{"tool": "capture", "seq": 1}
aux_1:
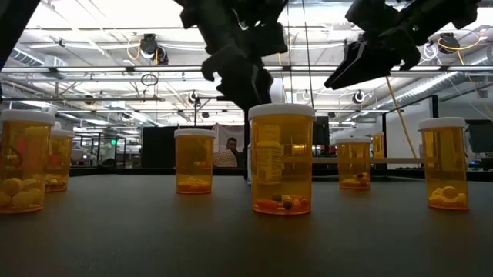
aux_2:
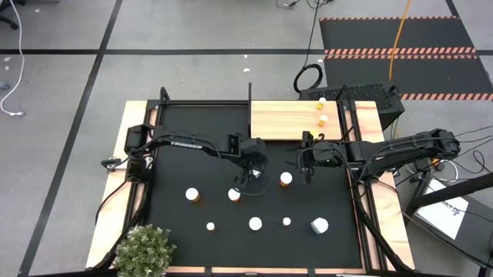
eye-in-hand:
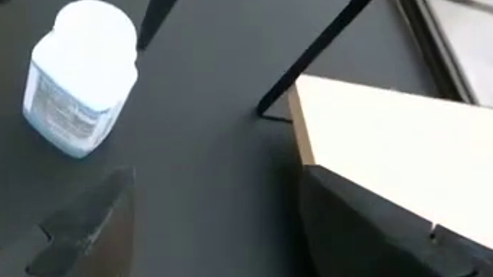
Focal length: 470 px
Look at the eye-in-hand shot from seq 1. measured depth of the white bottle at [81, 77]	0.21 m
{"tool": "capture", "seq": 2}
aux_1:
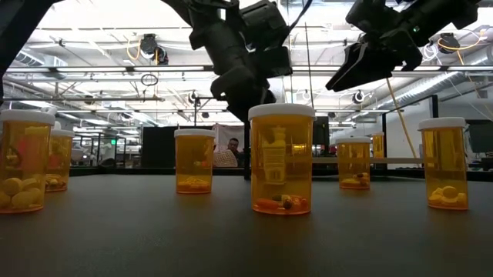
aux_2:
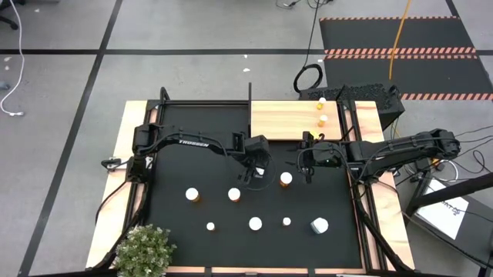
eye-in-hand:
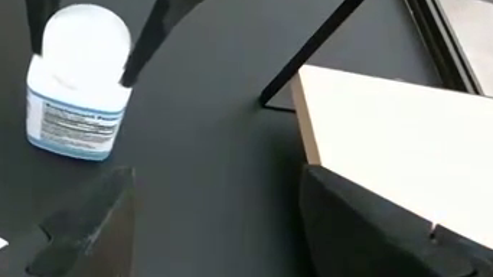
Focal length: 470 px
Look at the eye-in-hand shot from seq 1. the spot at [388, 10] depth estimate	0.49 m
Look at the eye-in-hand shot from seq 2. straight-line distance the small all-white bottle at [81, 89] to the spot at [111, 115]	0.02 m
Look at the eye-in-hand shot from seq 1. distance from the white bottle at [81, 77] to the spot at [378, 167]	0.19 m
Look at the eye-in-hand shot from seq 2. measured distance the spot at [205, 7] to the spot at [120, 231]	0.30 m
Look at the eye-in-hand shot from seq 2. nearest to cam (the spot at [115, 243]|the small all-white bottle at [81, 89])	the spot at [115, 243]
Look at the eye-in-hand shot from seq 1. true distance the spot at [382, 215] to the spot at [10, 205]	0.21 m
